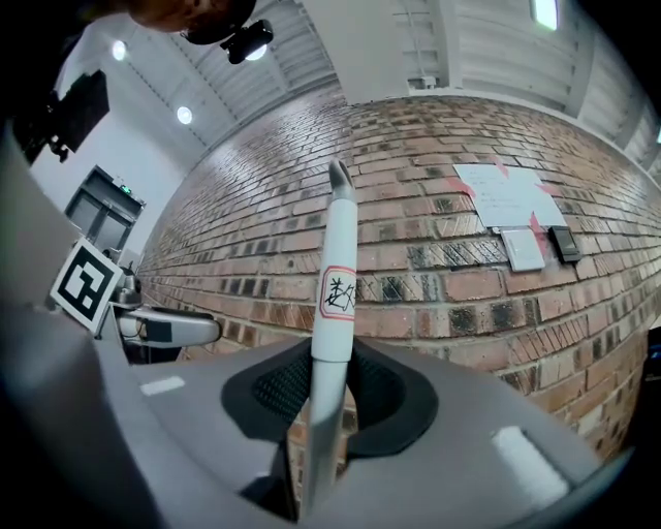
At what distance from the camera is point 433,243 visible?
26.9cm

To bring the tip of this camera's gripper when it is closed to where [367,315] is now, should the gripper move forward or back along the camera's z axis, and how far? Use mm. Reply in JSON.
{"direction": "forward", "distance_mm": 157}

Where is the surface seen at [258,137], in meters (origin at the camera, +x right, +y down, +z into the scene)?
(-0.692, -1.172, 1.151)

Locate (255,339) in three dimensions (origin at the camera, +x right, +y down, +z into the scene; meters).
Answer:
(-0.179, 0.178, 0.321)

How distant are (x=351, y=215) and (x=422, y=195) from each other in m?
0.313

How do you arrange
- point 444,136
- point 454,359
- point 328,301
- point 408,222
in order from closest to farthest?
point 328,301, point 454,359, point 408,222, point 444,136

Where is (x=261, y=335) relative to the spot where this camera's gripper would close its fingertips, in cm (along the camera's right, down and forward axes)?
(-15.4, 11.2, 21.3)

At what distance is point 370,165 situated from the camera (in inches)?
16.45

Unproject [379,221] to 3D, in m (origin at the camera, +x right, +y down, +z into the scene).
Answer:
(0.104, -0.092, 0.332)

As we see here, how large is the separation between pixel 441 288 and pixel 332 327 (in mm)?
238

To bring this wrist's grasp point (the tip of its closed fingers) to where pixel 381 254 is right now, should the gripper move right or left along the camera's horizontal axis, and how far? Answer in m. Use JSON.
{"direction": "right", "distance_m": 0.103}

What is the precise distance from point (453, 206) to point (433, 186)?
7.4cm

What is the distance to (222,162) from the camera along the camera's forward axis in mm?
1323

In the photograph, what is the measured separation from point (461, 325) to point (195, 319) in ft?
1.163

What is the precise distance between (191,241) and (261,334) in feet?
2.710

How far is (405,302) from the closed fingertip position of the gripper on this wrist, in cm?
19.5

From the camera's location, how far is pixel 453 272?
0.236 m

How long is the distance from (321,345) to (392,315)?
19.9cm

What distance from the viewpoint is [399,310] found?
24.8 centimetres

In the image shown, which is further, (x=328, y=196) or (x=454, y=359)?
(x=328, y=196)

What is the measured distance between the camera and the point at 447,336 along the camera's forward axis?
0.202 m

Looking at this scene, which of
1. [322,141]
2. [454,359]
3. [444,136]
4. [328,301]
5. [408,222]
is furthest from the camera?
[322,141]

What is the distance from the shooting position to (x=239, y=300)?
0.388 m

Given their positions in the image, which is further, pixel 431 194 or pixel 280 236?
pixel 280 236

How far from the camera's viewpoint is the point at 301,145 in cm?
66.4

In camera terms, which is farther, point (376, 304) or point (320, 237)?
point (320, 237)

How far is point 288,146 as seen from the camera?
72.2 centimetres
